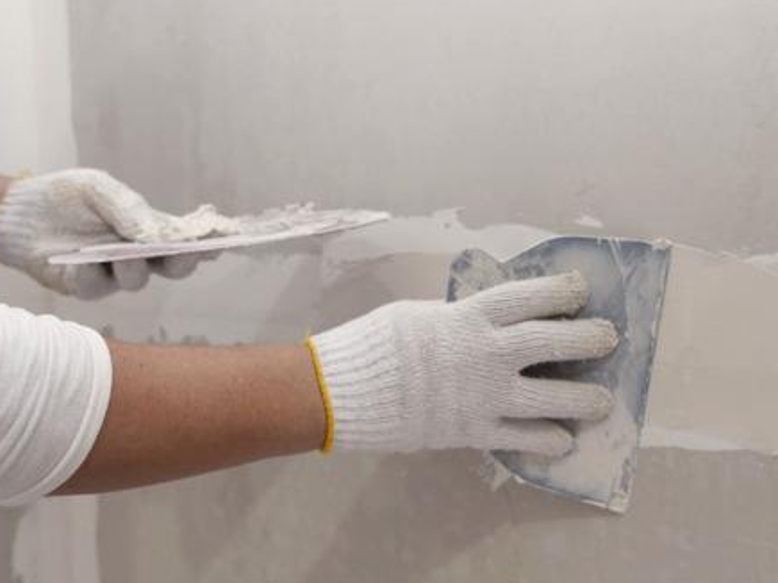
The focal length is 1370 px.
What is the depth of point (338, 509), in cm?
112.8
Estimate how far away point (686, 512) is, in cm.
92.9
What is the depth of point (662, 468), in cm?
93.4
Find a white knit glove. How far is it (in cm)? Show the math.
Pixel: (464, 369)
Endpoints: (322, 391), (614, 348)
Span in the image = √((614 − 322)² + (391 − 348)²) = 295 px
Physical span ≈ 19.4 cm
Depth = focal length × physical span / span in the image = 1370 × 19.4 / 295 = 90.1 cm
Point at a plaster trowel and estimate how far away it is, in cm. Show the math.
Pixel: (618, 371)
Endpoints: (579, 236), (604, 507)
Span in the image = √((604 − 579)² + (507 − 236)²) = 272 px
Physical span ≈ 18.8 cm
Depth = focal length × physical span / span in the image = 1370 × 18.8 / 272 = 94.7 cm
